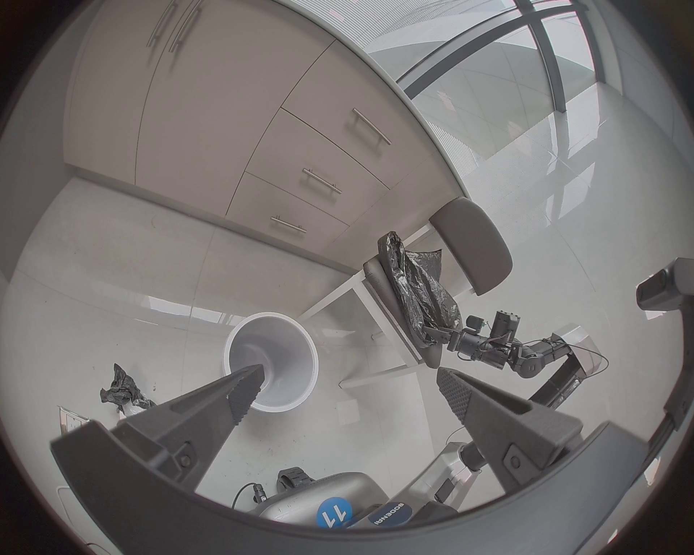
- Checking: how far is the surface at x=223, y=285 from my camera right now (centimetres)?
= 61.3
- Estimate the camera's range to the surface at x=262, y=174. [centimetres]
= 51.3
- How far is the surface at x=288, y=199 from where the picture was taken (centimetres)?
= 61.3
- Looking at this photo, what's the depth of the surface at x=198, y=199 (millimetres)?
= 520
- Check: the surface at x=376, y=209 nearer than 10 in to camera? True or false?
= false
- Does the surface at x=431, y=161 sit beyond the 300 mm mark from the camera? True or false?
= true
